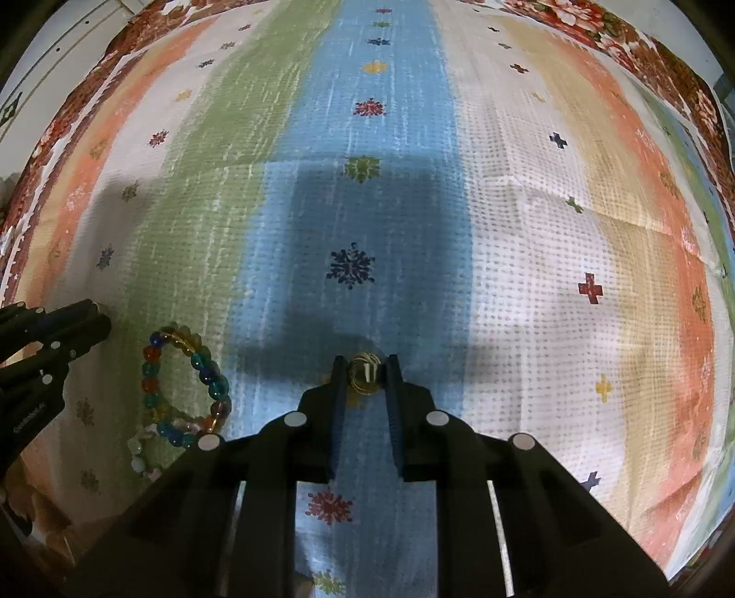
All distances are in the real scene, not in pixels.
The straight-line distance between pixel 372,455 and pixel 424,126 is 19.0cm.
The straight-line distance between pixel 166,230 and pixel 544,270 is 22.8cm.
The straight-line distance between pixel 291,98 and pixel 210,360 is 18.8cm.
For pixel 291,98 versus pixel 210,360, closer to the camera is pixel 210,360.
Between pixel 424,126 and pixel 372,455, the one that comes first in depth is pixel 372,455.
